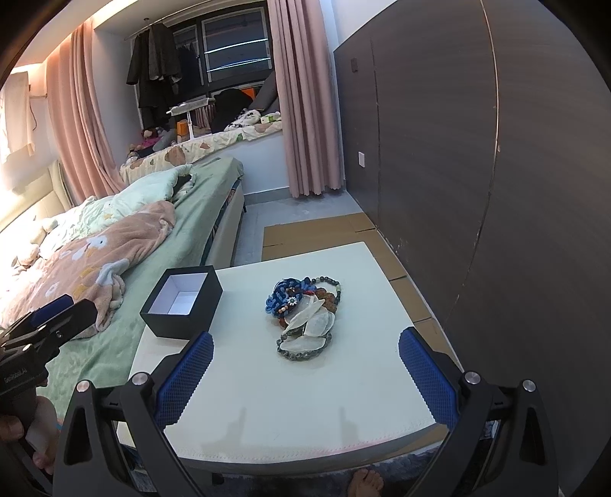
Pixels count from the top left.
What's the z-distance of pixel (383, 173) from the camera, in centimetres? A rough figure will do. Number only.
110

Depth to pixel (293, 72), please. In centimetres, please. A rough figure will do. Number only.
122

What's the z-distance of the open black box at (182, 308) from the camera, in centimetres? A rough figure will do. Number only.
38

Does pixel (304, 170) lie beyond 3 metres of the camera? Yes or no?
no

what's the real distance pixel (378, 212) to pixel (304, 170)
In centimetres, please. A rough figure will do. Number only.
70

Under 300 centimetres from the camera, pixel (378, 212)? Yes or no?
yes

